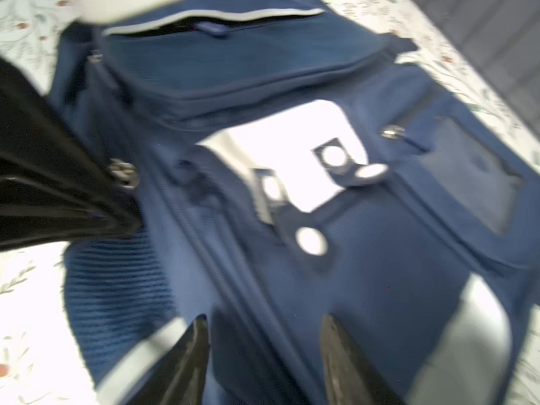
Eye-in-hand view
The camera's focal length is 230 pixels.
Taking the gripper as zero, is the metal zip slider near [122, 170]'s sideways error toward the camera's right or left?
Left.
Would you be wrong to say the floral table cover near [19, 363] is in neither the centre nor the left of the picture?
Yes.
If the metal zip slider were pushed a little toward the left edge of the frame, would it get farther from the centre?
Yes.
